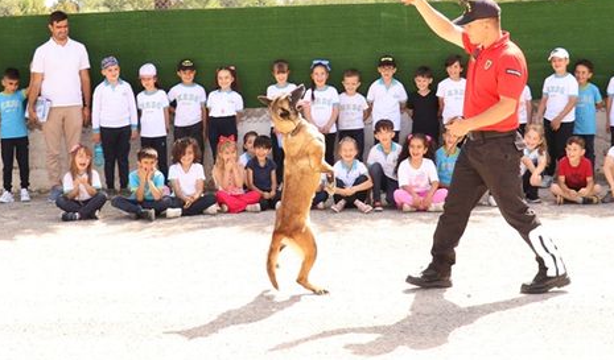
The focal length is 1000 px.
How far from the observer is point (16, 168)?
39.3 ft

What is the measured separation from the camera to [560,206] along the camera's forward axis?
411 inches

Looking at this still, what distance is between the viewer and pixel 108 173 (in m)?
11.4

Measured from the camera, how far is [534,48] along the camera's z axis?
39.0 ft

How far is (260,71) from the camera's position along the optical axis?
11900 millimetres

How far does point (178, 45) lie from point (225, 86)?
3.27ft

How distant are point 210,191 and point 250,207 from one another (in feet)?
5.61

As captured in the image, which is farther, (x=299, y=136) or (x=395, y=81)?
(x=395, y=81)

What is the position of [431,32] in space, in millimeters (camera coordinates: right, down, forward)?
(1475, -1757, 11801)

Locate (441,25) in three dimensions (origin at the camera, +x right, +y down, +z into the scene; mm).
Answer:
(918, -1053, 6767)

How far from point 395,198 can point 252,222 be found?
59.9 inches

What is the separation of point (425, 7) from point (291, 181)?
4.78ft

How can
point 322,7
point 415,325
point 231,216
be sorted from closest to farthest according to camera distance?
point 415,325
point 231,216
point 322,7

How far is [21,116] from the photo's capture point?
11327mm

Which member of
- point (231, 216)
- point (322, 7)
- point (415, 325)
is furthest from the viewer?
point (322, 7)

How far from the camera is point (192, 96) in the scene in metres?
11.3

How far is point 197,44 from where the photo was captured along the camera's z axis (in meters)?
11.9

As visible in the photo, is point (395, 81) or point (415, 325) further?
point (395, 81)

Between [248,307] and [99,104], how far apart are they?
17.6ft

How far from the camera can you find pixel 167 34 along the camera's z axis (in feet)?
39.0

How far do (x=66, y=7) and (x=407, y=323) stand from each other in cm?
1002

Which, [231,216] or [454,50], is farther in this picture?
[454,50]

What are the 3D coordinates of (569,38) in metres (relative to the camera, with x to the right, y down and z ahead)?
(3.14, -1.69, 11.92)
